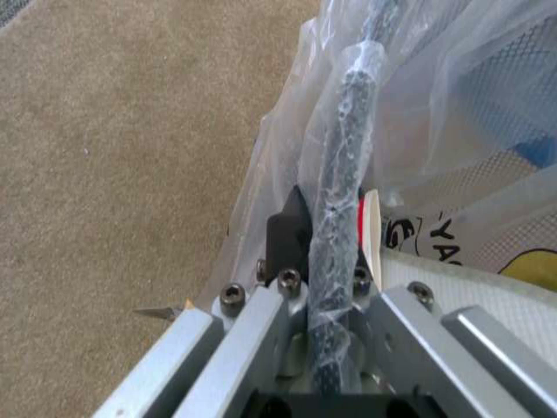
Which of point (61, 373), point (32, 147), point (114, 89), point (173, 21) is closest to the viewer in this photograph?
point (61, 373)

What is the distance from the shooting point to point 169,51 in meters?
0.435

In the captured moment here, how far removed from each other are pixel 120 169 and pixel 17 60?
16.1 cm

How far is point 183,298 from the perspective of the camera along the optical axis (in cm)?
36.1

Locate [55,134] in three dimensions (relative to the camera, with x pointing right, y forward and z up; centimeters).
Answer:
(-27.8, 34.9, 7.1)

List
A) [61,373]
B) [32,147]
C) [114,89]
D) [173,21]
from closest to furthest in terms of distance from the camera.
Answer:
[61,373] < [32,147] < [114,89] < [173,21]

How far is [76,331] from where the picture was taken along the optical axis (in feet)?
1.022

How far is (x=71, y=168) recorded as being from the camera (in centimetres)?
34.6

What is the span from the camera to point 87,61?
1.267ft

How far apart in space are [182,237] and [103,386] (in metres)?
0.152

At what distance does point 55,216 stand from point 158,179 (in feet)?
0.393

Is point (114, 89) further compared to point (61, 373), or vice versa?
point (114, 89)

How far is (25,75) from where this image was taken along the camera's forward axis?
0.353m

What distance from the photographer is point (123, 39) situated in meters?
0.413

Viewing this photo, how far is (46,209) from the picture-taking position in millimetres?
327

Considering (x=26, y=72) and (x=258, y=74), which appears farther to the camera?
(x=258, y=74)

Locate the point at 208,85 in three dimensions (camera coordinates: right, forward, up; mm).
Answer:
(-111, 445, 149)

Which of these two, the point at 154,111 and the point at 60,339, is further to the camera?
the point at 154,111

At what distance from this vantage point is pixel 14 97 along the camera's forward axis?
0.342 metres

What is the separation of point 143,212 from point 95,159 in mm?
78

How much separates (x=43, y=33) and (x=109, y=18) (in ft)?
0.276

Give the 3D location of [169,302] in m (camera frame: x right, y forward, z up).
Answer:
(-0.137, 0.353, -0.086)

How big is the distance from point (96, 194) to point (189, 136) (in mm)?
134
